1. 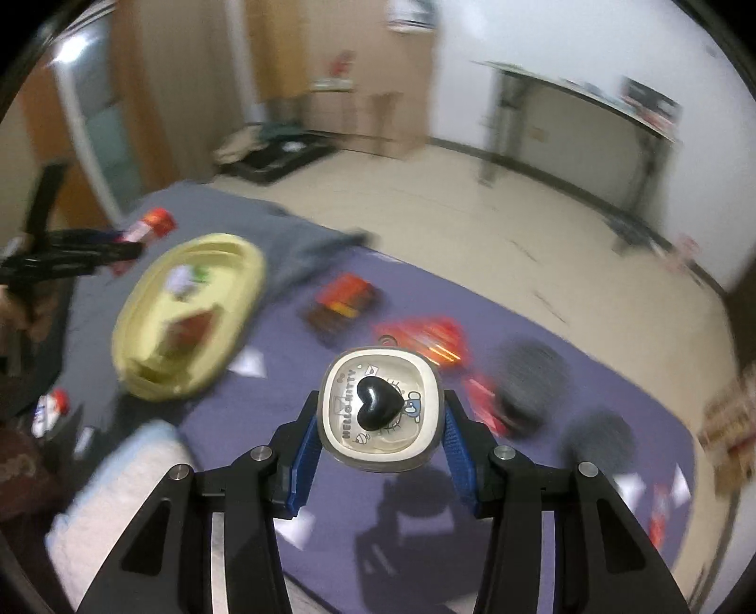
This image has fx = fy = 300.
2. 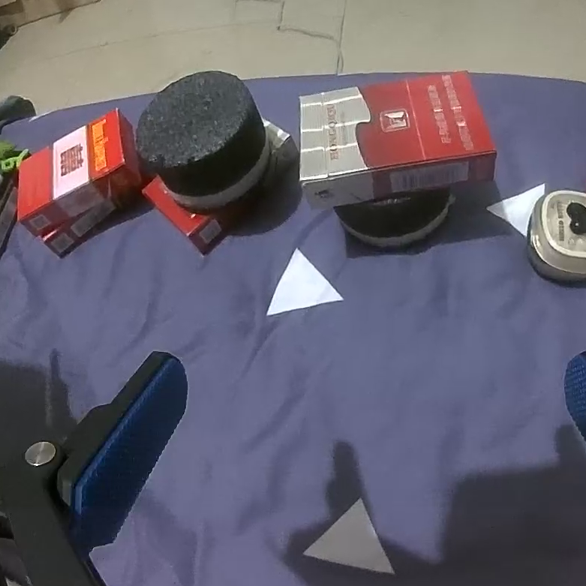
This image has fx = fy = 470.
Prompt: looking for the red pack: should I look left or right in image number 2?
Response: right

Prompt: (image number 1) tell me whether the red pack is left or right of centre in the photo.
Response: left

